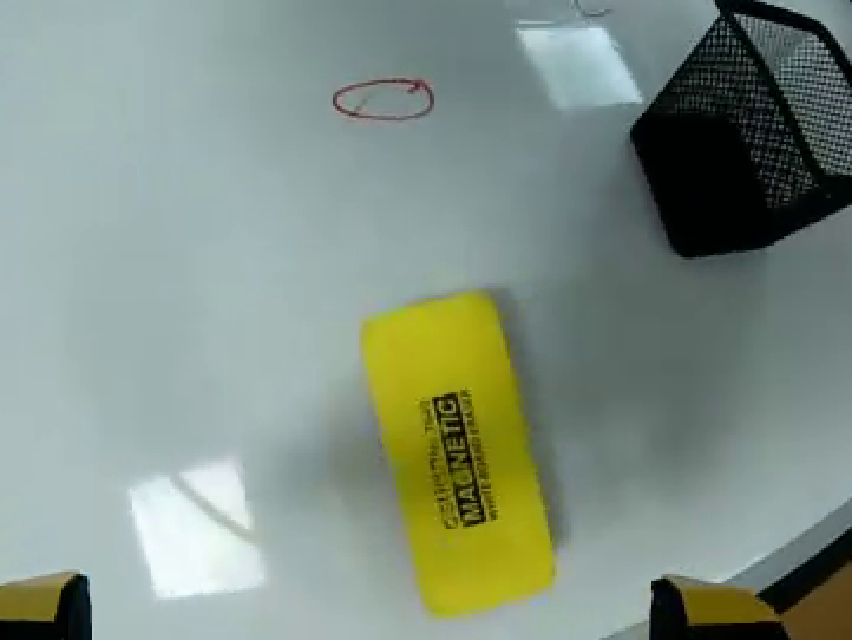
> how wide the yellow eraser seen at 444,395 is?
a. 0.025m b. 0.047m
b. 0.047m
